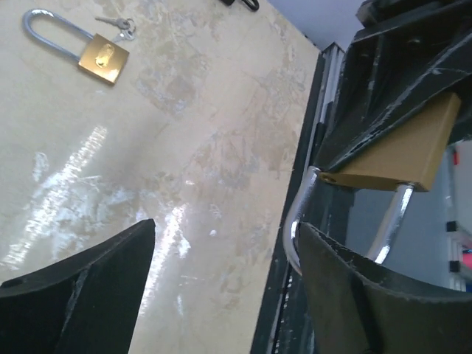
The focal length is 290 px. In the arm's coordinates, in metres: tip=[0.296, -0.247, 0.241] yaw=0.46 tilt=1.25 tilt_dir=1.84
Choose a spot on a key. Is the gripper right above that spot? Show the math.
Key: pixel (120, 22)
Where the gripper would land: (130, 259)
Error right in the picture ~ -0.059 m
Error up in the picture ~ 0.322 m
Picture right, in the arm's axes = (cos(yaw), sin(yaw)) = (cos(0.46), sin(0.46)) = (0.896, 0.444)
Picture up, in the arm's axes = (-sin(yaw), cos(yaw)) = (-0.444, 0.896)
Move = error right * picture right + error up * picture up = -0.059 * (0.896, 0.444) + 0.322 * (-0.444, 0.896) = (-0.196, 0.262) m
New position = tip + move = (0.296, -0.247) + (-0.196, 0.262) = (0.100, 0.015) m
Length of the move = sqrt((-0.196)**2 + 0.262**2) = 0.327 m
Lined up (within 0.02 m)? 0.327 >= 0.02, so no
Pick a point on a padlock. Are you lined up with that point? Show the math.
Padlock: pixel (104, 59)
Where the gripper would land: (130, 259)
Error right in the picture ~ -0.069 m
Error up in the picture ~ 0.242 m
Picture right, in the arm's axes = (cos(yaw), sin(yaw)) = (cos(0.46), sin(0.46)) = (0.896, 0.444)
Picture up, in the arm's axes = (-sin(yaw), cos(yaw)) = (-0.444, 0.896)
Move = error right * picture right + error up * picture up = -0.069 * (0.896, 0.444) + 0.242 * (-0.444, 0.896) = (-0.169, 0.186) m
New position = tip + move = (0.296, -0.247) + (-0.169, 0.186) = (0.127, -0.061) m
Length of the move = sqrt((-0.169)**2 + 0.186**2) = 0.251 m
Lined up (within 0.02 m)? 0.251 >= 0.02, so no
